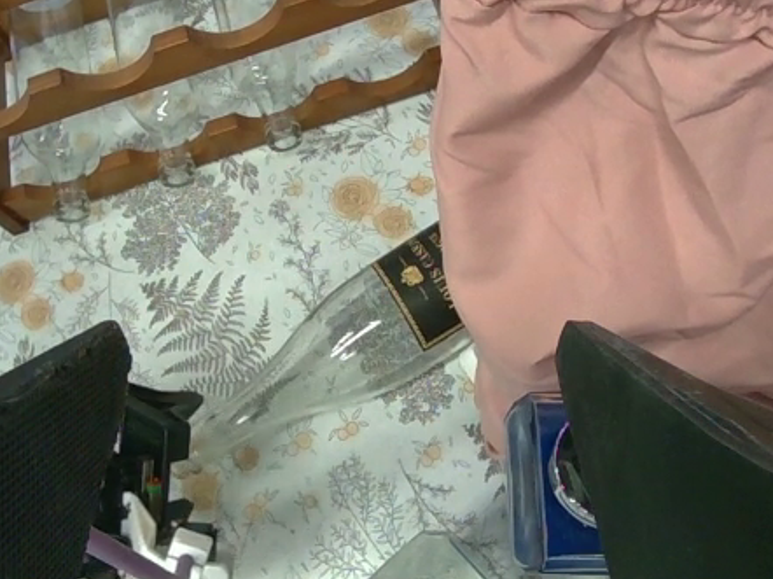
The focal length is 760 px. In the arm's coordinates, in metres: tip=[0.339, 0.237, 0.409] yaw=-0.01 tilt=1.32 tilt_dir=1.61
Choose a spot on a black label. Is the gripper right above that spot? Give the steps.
Black label: pixel (411, 270)
Going straight down, the gripper lands at: (460, 524)
Offset right in the picture ≈ -0.019 m
Offset up in the picture ≈ 0.155 m
Picture right, in the arm's axes = (cos(yaw), sin(yaw)) = (cos(-0.01), sin(-0.01)) = (1.000, -0.010)
Picture up, in the arm's axes = (-sin(yaw), cos(yaw)) = (0.010, 1.000)
Move = offset right × picture right + offset up × picture up = -0.019 × (1.000, -0.010) + 0.155 × (0.010, 1.000) = (-0.017, 0.155) m
Goal = tip + move = (0.339, 0.237) + (-0.017, 0.155) = (0.322, 0.392) m
Length of the move = √((-0.017)² + 0.155²) = 0.156 m
Lined up (within 0.02 m)? 0.156 ≥ 0.02, so no
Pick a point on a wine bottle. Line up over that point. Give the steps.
Wine bottle: pixel (382, 331)
Going straight down, the gripper lands at: (460, 524)
Offset right in the picture ≈ -0.050 m
Offset up in the picture ≈ 0.139 m
Picture right, in the arm's axes = (cos(yaw), sin(yaw)) = (cos(-0.01), sin(-0.01)) = (1.000, -0.010)
Picture up, in the arm's axes = (-sin(yaw), cos(yaw)) = (0.010, 1.000)
Move = offset right × picture right + offset up × picture up = -0.050 × (1.000, -0.010) + 0.139 × (0.010, 1.000) = (-0.049, 0.140) m
Goal = tip + move = (0.339, 0.237) + (-0.049, 0.140) = (0.290, 0.377) m
Length of the move = √((-0.049)² + 0.140²) = 0.148 m
Lined up already (within 0.02 m)? 0.148 ≥ 0.02, so no
